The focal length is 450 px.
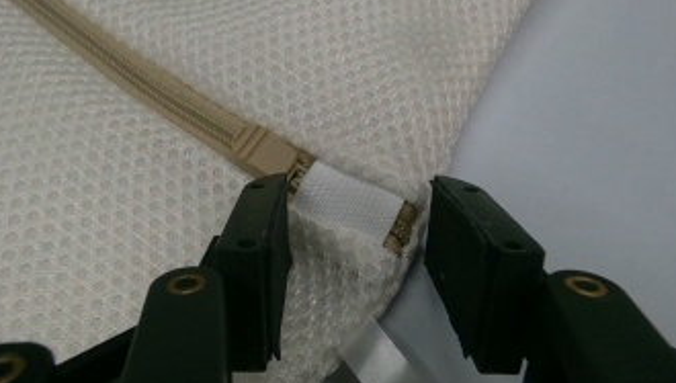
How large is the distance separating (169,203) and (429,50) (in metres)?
0.08

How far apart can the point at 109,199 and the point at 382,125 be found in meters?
0.07

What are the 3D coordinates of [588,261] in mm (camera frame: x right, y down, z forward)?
(65, 18, 118)

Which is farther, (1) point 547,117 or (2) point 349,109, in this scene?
(1) point 547,117

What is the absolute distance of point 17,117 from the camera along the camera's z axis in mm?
118

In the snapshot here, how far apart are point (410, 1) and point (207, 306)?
11.2cm

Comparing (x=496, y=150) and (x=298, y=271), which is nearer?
(x=298, y=271)

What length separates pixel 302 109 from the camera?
113 mm

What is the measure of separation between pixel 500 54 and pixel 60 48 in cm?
13.6

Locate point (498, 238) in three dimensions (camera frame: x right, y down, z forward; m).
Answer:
(0.026, 0.008, 0.074)

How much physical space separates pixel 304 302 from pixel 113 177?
0.06 meters

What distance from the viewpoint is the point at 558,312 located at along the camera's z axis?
0.06 m

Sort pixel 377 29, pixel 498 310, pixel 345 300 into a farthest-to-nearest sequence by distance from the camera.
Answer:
pixel 377 29 > pixel 345 300 > pixel 498 310

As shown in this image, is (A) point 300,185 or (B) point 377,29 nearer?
(A) point 300,185

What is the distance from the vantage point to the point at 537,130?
134mm

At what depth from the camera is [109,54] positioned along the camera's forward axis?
0.13m

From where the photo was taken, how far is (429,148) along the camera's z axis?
0.11m

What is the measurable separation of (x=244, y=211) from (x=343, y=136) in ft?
0.12

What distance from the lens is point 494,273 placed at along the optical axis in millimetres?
72

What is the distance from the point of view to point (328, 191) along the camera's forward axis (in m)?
0.10

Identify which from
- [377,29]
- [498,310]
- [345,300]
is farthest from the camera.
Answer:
[377,29]

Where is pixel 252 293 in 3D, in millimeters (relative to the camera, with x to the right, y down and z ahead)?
(-14, 17, 73)

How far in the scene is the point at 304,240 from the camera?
0.10 m
